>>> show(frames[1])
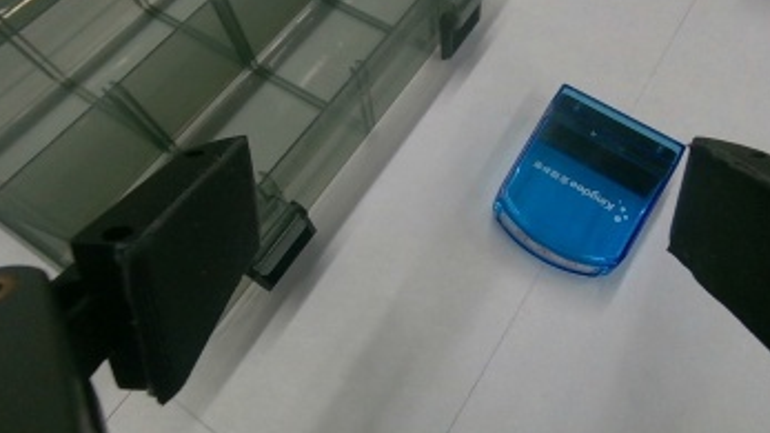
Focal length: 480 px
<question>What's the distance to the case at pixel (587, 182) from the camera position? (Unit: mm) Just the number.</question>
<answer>167</answer>
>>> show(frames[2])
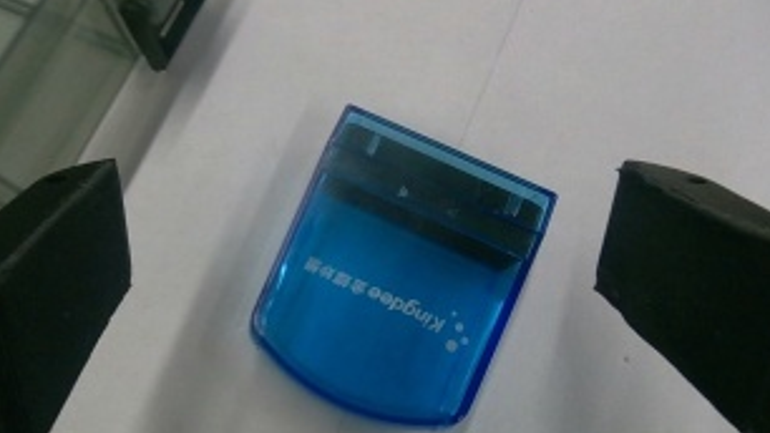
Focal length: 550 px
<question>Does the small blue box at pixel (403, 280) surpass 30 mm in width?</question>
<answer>yes</answer>
